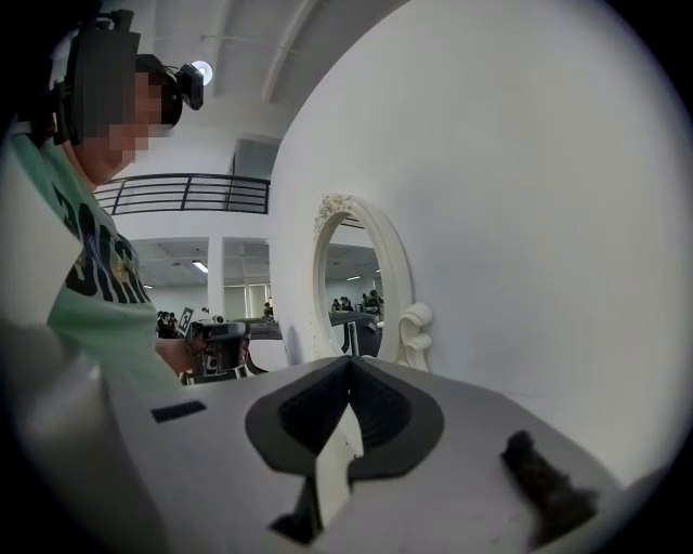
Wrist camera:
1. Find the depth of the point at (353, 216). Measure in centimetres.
48.7 cm
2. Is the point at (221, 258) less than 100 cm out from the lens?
No
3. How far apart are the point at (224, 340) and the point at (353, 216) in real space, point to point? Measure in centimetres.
46.1 cm
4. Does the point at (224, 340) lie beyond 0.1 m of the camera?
Yes
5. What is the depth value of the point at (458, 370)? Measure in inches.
9.2 in
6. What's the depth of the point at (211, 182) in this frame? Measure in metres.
2.327 m
